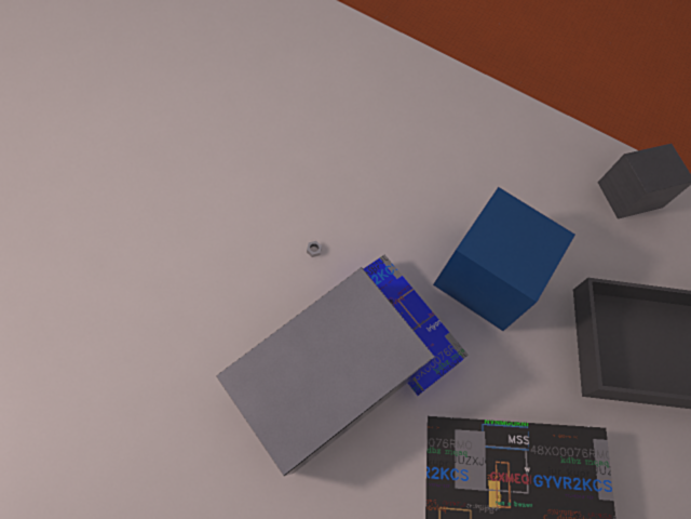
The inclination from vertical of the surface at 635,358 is 90 deg.
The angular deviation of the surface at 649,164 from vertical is 90 deg.
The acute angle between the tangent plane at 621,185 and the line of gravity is 0 deg.
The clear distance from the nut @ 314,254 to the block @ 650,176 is 23.2 centimetres.
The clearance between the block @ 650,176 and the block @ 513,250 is 8.5 centimetres.
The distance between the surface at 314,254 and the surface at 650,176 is 25.1 centimetres.
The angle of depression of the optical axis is 65 deg.
